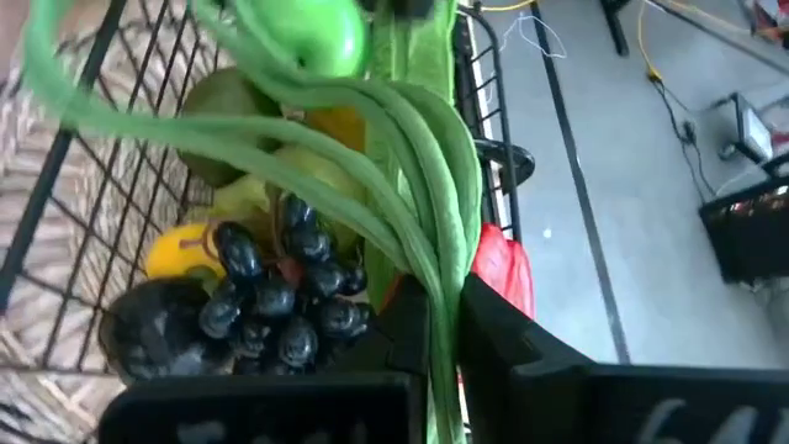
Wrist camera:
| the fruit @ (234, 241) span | 2.8 centimeters |
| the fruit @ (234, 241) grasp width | 1.6 centimeters |
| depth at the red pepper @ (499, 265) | 19.1 centimeters |
